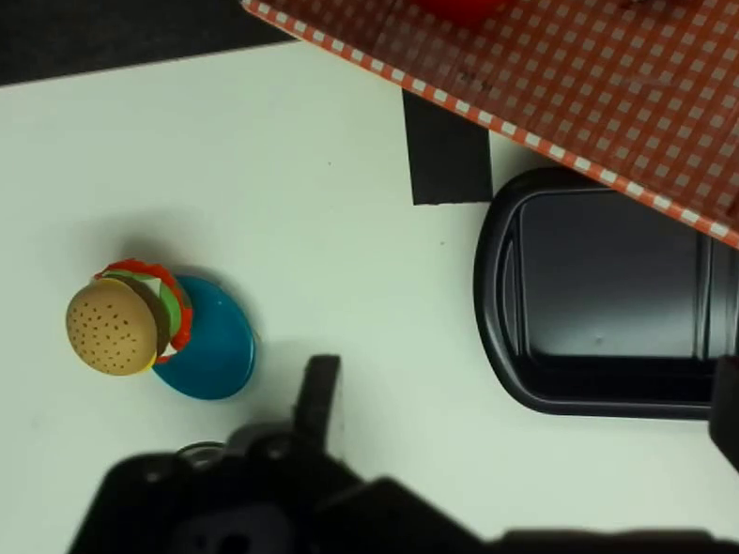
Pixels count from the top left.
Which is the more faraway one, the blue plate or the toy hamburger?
The blue plate
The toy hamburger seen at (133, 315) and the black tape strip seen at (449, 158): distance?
Approx. 22.2 cm
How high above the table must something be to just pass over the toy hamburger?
Approx. 7.1 cm
